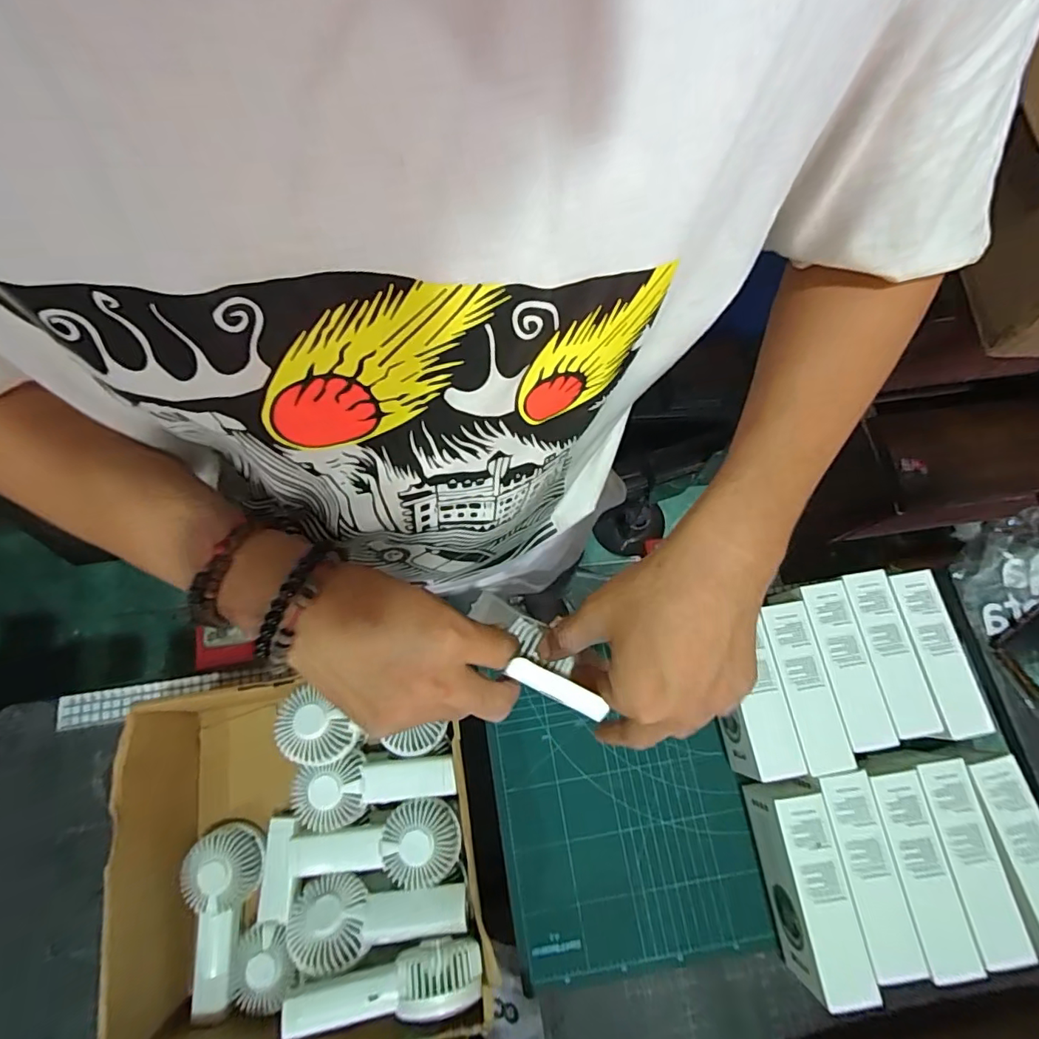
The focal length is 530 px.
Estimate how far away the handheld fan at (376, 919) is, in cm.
42.2
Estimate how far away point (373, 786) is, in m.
0.437
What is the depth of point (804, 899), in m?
0.422
